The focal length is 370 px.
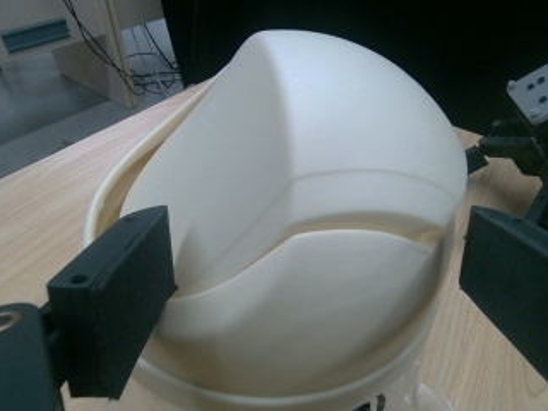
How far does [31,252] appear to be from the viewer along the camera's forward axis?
0.980 ft

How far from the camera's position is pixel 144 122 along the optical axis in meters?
0.452

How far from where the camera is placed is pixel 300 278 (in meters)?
0.085

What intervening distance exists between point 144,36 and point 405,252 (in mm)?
1995

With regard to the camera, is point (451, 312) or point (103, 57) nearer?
point (451, 312)

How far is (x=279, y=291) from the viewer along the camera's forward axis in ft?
0.282

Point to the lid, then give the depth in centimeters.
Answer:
[300,197], 8.8 centimeters

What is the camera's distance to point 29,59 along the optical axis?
2.023m

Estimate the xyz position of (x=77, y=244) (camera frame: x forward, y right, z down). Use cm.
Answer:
(30.8, -16.2, 3.2)

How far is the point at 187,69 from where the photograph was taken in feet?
4.828

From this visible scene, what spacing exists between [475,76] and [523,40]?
107mm

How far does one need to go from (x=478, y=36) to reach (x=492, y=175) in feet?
1.674

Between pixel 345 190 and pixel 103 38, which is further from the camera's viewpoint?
pixel 103 38

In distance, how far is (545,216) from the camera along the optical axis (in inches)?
10.71

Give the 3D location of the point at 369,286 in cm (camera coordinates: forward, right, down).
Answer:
(8.9, 2.3, 2.0)

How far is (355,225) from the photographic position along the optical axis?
0.089 metres

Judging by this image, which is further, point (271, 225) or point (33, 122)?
point (33, 122)

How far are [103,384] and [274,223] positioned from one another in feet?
0.154
